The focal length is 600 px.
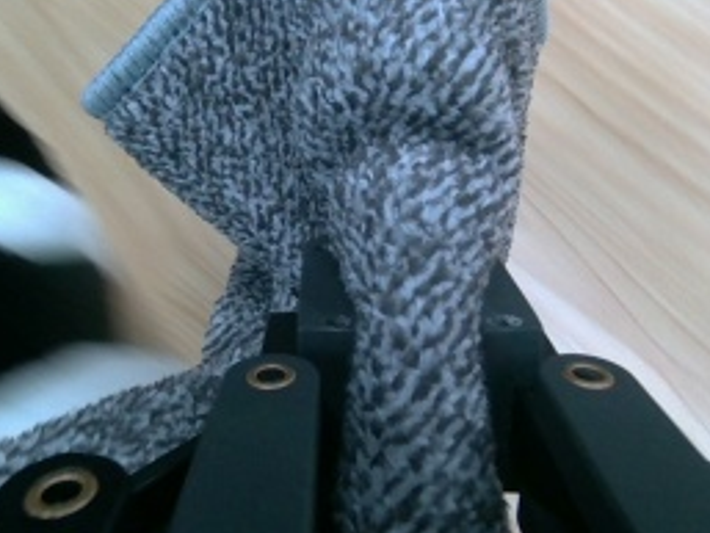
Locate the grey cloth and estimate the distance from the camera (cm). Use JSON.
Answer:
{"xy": [368, 122], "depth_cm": 8.4}

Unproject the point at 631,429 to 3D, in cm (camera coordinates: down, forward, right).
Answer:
(1.7, 6.3, 2.9)

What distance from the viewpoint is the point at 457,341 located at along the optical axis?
0.07 metres

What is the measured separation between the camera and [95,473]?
0.195ft

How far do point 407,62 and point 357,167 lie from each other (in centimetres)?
1.6

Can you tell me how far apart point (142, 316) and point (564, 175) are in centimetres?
16.1

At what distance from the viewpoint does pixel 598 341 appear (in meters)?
0.20

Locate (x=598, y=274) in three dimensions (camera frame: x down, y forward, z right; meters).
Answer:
(0.003, 0.203, 0.082)

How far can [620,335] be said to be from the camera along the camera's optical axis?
196 mm

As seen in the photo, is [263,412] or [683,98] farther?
[683,98]

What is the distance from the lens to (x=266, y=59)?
0.09 metres

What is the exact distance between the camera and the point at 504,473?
0.08 metres

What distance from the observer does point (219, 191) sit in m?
0.12

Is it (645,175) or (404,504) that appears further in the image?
(645,175)

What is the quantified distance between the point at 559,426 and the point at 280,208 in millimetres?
62

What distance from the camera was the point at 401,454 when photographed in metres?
0.07

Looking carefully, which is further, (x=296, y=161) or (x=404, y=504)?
(x=296, y=161)
